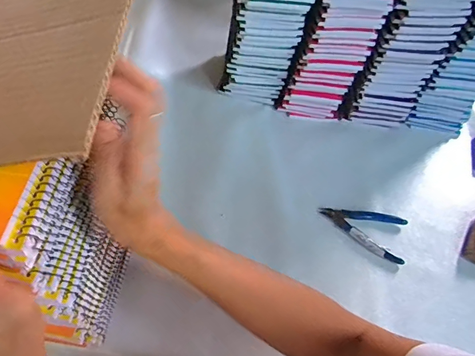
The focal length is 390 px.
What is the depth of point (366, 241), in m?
0.553
